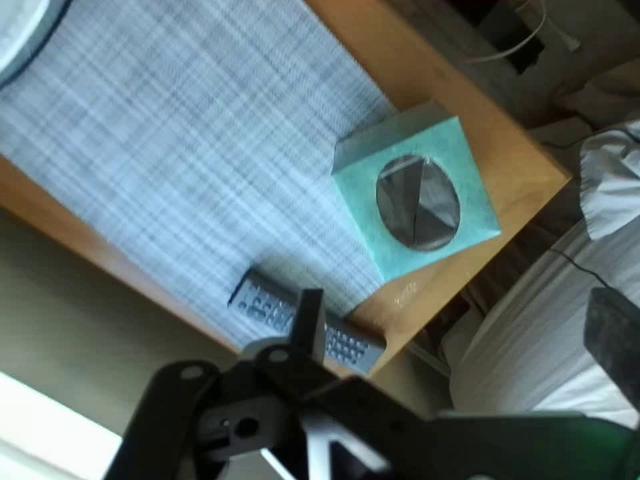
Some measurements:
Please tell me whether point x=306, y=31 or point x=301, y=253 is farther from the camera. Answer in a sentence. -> Between point x=306, y=31 and point x=301, y=253, the one lying at greater depth is point x=301, y=253.
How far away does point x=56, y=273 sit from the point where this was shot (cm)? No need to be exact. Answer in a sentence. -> The depth of point x=56, y=273 is 59 cm.
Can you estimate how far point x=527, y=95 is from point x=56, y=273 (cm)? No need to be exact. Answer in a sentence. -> distance from point x=56, y=273 to point x=527, y=95 is roughly 99 cm
